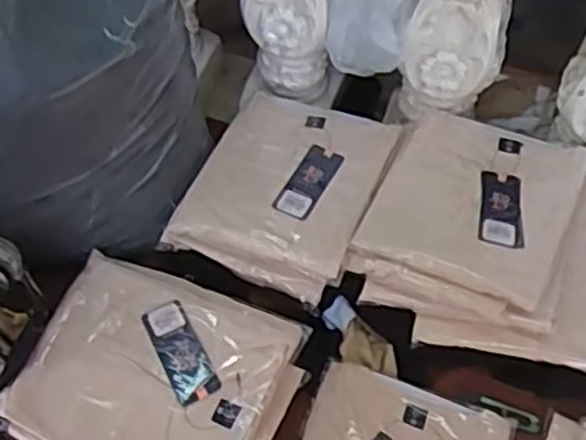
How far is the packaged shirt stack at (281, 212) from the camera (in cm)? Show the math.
Edge pixels: (332, 109), (255, 284)
Actual size ~ 23.6 cm
Size in pixels = sqrt((332 - 255)**2 + (284 - 109)**2) = 191 px
Focal length ~ 740 px
Distance from the camera = focal length * actual size / size in pixels = 740 * 23.6 / 191 = 91.4 cm
